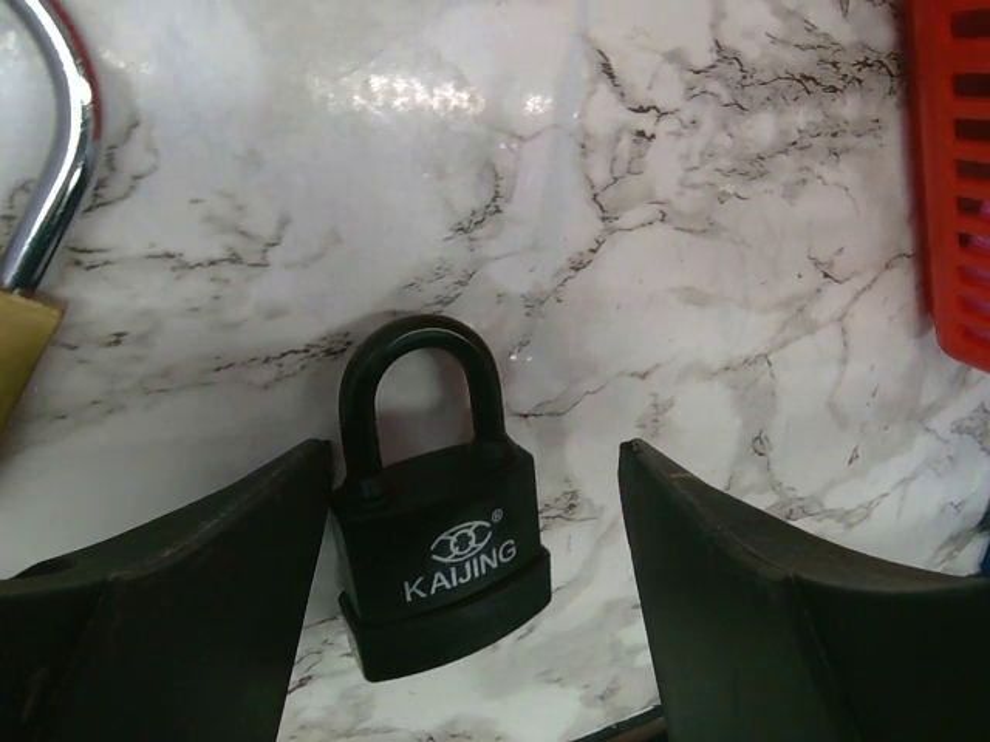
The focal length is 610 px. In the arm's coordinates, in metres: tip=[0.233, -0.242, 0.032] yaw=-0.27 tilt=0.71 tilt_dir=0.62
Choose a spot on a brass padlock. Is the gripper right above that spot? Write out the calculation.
Brass padlock: pixel (28, 320)
Spot straight below the gripper: (440, 424)
Offset right in the picture ≈ -0.081 m
Offset up in the picture ≈ 0.043 m
Picture right, in the arm's axes = (cos(yaw), sin(yaw)) = (cos(-0.27), sin(-0.27)) = (0.964, -0.267)
Picture up, in the arm's axes = (-sin(yaw), cos(yaw)) = (0.267, 0.964)
Move = offset right · picture right + offset up · picture up = -0.081 · (0.964, -0.267) + 0.043 · (0.267, 0.964) = (-0.067, 0.063) m
Goal = tip + move = (0.233, -0.242) + (-0.067, 0.063) = (0.166, -0.179) m
Length of the move = √((-0.067)² + 0.063²) = 0.092 m
Lined up (within 0.02 m)? 0.092 ≥ 0.02, so no
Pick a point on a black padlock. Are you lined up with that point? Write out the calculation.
Black padlock: pixel (444, 560)
Spot straight below the gripper: (440, 424)
Offset right in the picture ≈ -0.011 m
Offset up in the picture ≈ -0.024 m
Picture right, in the arm's axes = (cos(yaw), sin(yaw)) = (cos(-0.27), sin(-0.27)) = (0.964, -0.267)
Picture up, in the arm's axes = (-sin(yaw), cos(yaw)) = (0.267, 0.964)
Move = offset right · picture right + offset up · picture up = -0.011 · (0.964, -0.267) + (-0.024) · (0.267, 0.964) = (-0.017, -0.020) m
Goal = tip + move = (0.233, -0.242) + (-0.017, -0.020) = (0.216, -0.262) m
Length of the move = √((-0.017)² + (-0.020)²) = 0.026 m
Lined up (within 0.02 m)? 0.026 ≥ 0.02, so no
